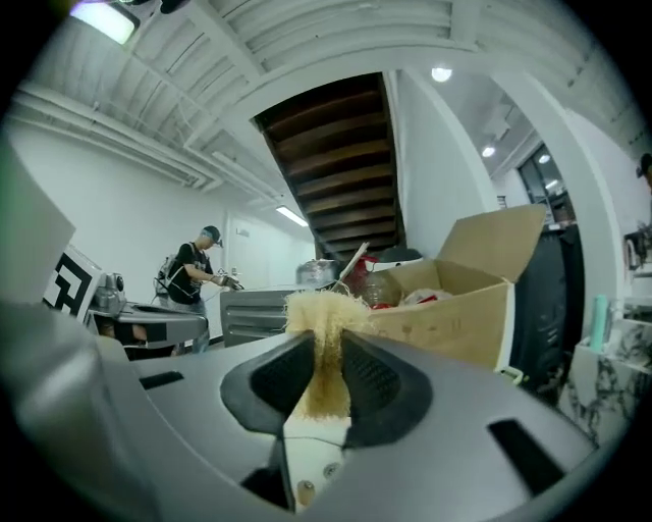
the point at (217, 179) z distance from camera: 164.6 cm
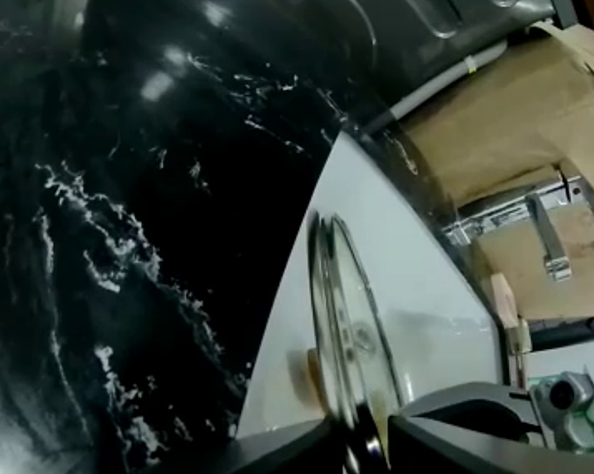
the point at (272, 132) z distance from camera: 13.0 cm
